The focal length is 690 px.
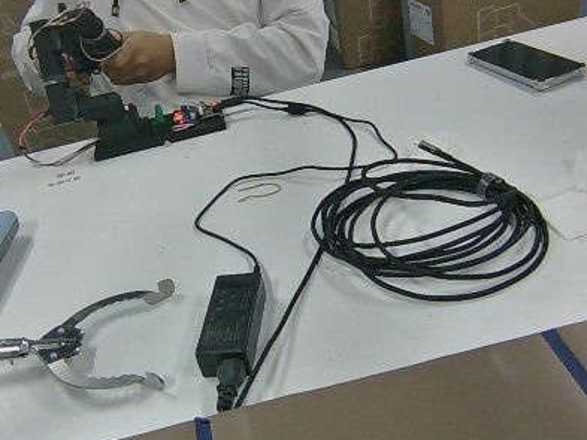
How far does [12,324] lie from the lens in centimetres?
70.5

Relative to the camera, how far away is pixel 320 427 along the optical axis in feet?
1.43

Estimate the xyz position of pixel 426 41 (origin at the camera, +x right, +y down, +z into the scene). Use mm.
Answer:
(505, -683, 2665)

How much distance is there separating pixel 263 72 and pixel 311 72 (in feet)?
0.36

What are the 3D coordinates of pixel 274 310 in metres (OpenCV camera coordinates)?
(-0.018, 0.085, 0.650)

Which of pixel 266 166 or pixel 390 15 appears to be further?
pixel 390 15

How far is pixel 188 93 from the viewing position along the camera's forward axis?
1172mm

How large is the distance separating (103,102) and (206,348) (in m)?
0.53

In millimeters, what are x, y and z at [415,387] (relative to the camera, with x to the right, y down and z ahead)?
(78, 107, 449)

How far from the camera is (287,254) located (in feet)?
2.37

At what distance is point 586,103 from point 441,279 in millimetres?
375

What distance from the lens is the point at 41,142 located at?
1201 millimetres

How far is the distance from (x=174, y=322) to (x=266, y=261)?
0.386ft

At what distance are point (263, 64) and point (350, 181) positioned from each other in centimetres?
47.5

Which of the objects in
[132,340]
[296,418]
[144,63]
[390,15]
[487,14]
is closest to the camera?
[296,418]

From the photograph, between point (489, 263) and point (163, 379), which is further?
point (489, 263)

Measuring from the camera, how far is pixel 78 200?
0.91m

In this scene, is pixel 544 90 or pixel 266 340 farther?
pixel 544 90

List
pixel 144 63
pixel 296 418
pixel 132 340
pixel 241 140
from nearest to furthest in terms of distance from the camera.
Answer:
pixel 296 418, pixel 132 340, pixel 241 140, pixel 144 63

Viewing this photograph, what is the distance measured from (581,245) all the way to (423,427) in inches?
12.40

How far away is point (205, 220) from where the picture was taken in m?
0.81

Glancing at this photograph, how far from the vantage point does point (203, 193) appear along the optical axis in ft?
2.83

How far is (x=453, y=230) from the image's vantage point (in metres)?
0.67
